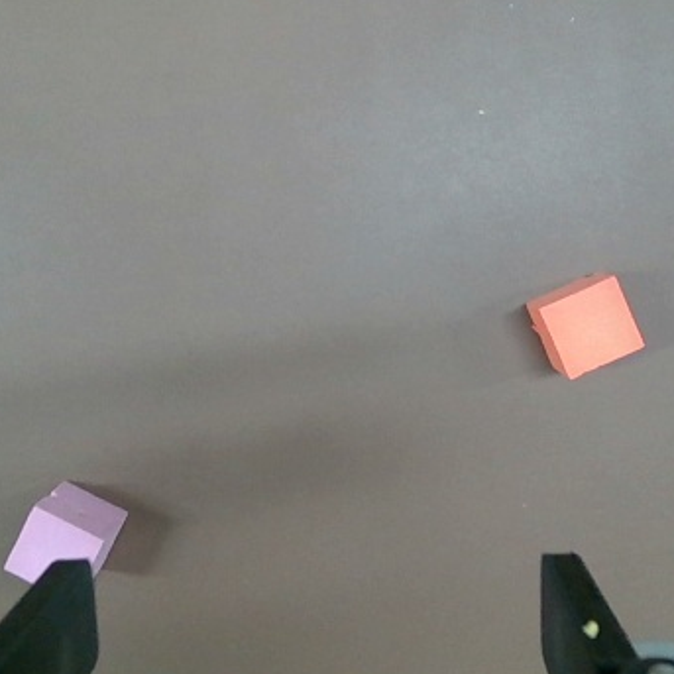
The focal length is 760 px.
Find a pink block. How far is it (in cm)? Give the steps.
Location: (71, 523)
Edges: (26, 520), (103, 559)
Apparent span = sqrt((103 - 26)^2 + (559 - 520)^2) = 86 px
Actual span: about 6.7 cm
Distance = focal length * actual span / apparent span = 760 * 6.7 / 86 = 59.2 cm
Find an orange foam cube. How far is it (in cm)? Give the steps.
Location: (586, 325)
Edges: (545, 343), (627, 306)
Apparent span = sqrt((627 - 545)^2 + (343 - 306)^2) = 90 px
Actual span: about 6.6 cm
Distance = focal length * actual span / apparent span = 760 * 6.6 / 90 = 55.7 cm
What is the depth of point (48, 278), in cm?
63.6
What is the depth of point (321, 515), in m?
0.645
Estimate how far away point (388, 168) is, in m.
0.619
